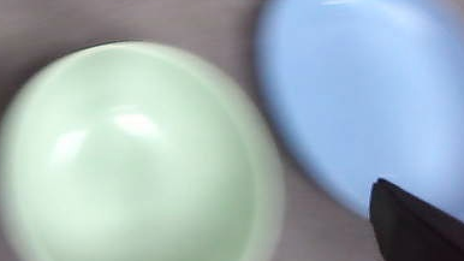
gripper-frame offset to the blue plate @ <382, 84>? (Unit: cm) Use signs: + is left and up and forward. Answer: (-15.4, -8.2, 26.7)
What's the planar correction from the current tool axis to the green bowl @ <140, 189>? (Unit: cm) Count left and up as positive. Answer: (1.9, -10.0)
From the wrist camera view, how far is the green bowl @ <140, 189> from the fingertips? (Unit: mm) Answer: 188
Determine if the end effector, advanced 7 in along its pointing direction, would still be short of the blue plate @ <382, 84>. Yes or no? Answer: yes
